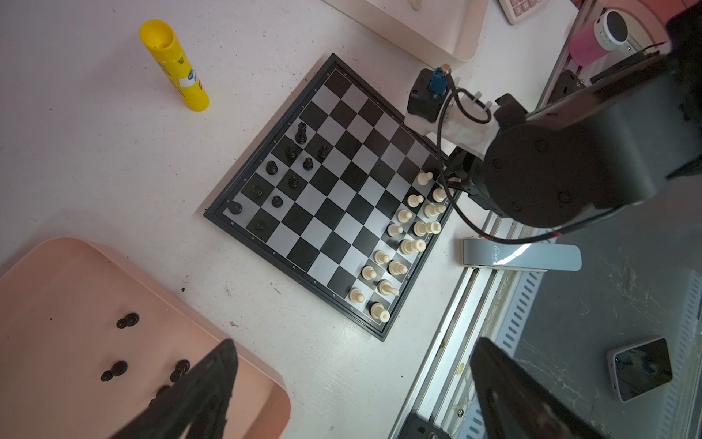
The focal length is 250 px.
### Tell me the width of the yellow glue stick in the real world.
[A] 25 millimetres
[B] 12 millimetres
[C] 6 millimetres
A

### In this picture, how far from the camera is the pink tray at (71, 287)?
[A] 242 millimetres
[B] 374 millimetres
A

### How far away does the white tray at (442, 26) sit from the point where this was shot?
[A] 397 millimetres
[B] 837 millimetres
A

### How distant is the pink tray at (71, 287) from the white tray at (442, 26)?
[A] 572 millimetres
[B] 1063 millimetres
A

